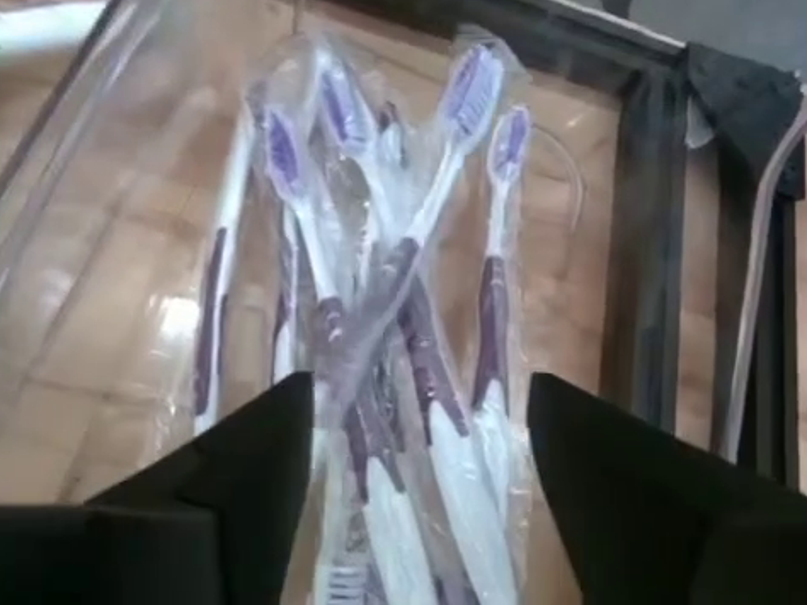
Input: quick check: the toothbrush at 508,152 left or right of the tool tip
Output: Right.
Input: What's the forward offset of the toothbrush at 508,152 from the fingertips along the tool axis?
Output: 13.2 centimeters.
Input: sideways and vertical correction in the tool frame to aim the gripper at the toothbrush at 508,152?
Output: 4.4 centimeters to the right and 3.4 centimeters up.
